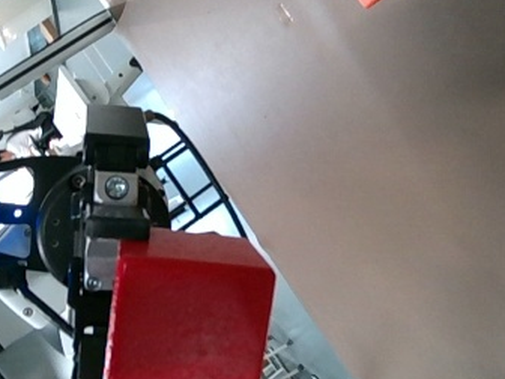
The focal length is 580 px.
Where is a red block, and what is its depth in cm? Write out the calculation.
Pixel: (191, 294)
Opposite edges: (112, 314), (266, 331)
Size in the image = √((266 − 112)² + (331 − 314)²) = 155 px
True size ≈ 6.0 cm
Distance from the camera = focal length × true size / size in the image = 580 × 6.0 / 155 = 22.5 cm
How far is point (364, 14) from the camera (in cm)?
59.8
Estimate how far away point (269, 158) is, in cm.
105.4
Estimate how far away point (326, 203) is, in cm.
96.9
